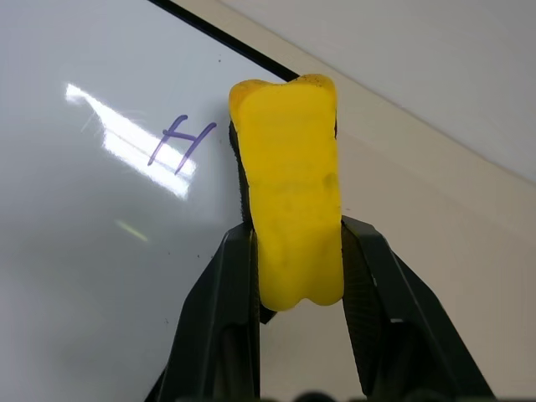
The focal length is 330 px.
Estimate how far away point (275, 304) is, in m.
0.092
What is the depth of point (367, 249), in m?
0.077
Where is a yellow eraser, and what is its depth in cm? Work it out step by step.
Location: (283, 121)
Edge pixels: (281, 85), (302, 298)
Span in the image = √((302 - 281)² + (298 - 85)²) = 214 px
Real span ≈ 6.2 cm
Depth = focal length × real span / span in the image = 330 × 6.2 / 214 = 9.6 cm
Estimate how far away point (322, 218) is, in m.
0.090
